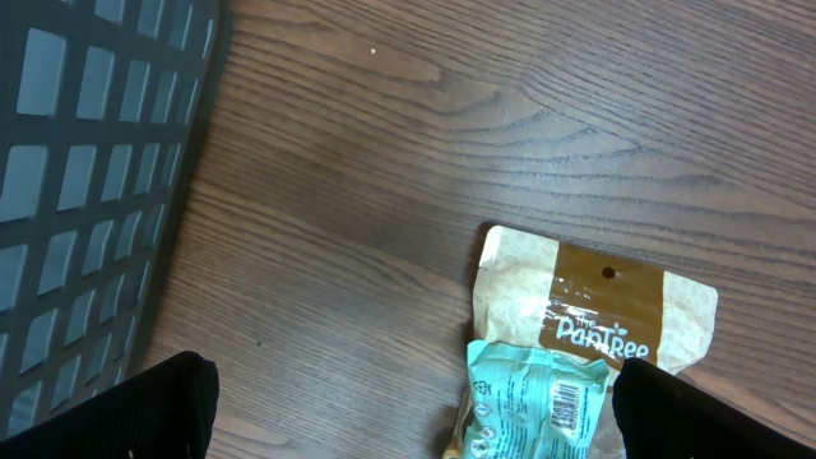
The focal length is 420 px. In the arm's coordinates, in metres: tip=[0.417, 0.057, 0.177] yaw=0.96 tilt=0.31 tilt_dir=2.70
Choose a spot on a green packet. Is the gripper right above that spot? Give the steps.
Green packet: at (537, 393)
Going straight down, the gripper lands at: (423, 240)
Error right in the image ~ 0.068 m
Error up in the image ~ -0.078 m
Image right, in the arm's axes = (cos(yaw), sin(yaw)) = (cos(0.96), sin(0.96)) = (0.574, 0.819)
Image up, in the arm's axes = (-sin(yaw), cos(yaw)) = (-0.819, 0.574)
Move = error right * image right + error up * image up = 0.068 * (0.574, 0.819) + (-0.078) * (-0.819, 0.574) = (0.103, 0.011) m
Goal = tip + move = (0.417, 0.057) + (0.103, 0.011) = (0.520, 0.068) m
Distance to move = sqrt(0.103**2 + 0.011**2) = 0.104 m
Lined up (within 0.02 m)? 0.104 >= 0.02, so no
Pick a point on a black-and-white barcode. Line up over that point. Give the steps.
Black-and-white barcode: at (565, 393)
Going straight down, the gripper lands at: (423, 240)
Error right in the image ~ 0.083 m
Error up in the image ~ -0.076 m
Image right, in the arm's axes = (cos(yaw), sin(yaw)) = (cos(0.96), sin(0.96)) = (0.574, 0.819)
Image up, in the arm's axes = (-sin(yaw), cos(yaw)) = (-0.819, 0.574)
Move = error right * image right + error up * image up = 0.083 * (0.574, 0.819) + (-0.076) * (-0.819, 0.574) = (0.110, 0.024) m
Goal = tip + move = (0.417, 0.057) + (0.110, 0.024) = (0.527, 0.081) m
Distance to move = sqrt(0.110**2 + 0.024**2) = 0.113 m
Lined up before moving (within 0.02 m)? 0.113 >= 0.02, so no
